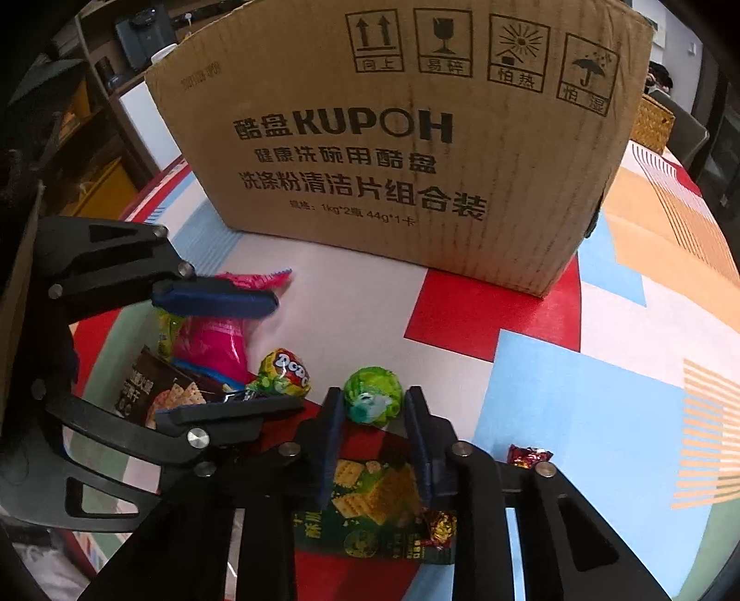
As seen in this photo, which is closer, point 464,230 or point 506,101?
point 506,101

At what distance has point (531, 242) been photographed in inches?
4.22

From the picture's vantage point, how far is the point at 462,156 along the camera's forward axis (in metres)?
0.086

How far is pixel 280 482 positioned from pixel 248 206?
0.536 ft

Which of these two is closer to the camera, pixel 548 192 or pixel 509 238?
pixel 548 192

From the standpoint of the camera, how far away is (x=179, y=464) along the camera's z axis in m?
0.063

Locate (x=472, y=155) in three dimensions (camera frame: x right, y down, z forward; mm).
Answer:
(34, -57, 84)

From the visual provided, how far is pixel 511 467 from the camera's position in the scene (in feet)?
0.227

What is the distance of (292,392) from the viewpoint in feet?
0.389

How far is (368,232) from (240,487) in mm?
130

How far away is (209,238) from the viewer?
206 millimetres

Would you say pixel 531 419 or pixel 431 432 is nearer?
pixel 431 432

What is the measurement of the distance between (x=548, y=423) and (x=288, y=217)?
0.594 feet

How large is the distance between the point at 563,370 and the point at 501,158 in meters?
0.105

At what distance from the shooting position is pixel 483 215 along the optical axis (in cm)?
10.7

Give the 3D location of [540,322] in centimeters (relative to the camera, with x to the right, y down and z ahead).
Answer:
(8.9, 0.2, 13.4)

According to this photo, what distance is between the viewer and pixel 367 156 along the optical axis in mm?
102

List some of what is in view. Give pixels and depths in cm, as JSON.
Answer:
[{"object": "green lollipop", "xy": [373, 401], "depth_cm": 10.5}, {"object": "box", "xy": [416, 139], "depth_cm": 8.7}]
